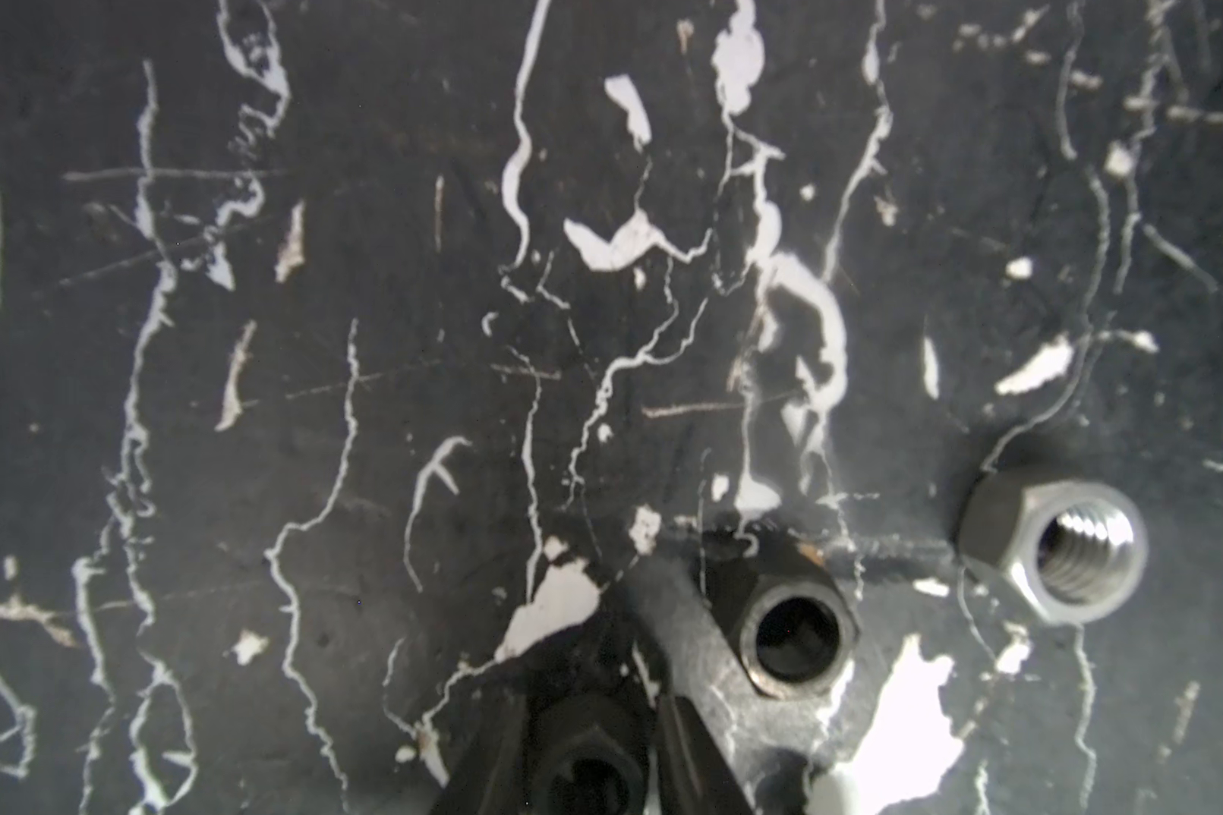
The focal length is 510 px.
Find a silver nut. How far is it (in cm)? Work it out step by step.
Location: (1081, 568)
Endpoints: (1036, 611), (1070, 477)
Span in the image = √((1070 - 1036)² + (611 - 477)²) = 138 px
Real span ≈ 2.2 cm
Depth = focal length · real span / span in the image = 510 · 2.2 / 138 = 8.1 cm
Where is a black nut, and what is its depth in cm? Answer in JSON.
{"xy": [591, 745], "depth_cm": 9.5}
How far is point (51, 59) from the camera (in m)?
0.078
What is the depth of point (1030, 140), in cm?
8.7
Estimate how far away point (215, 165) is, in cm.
8.1
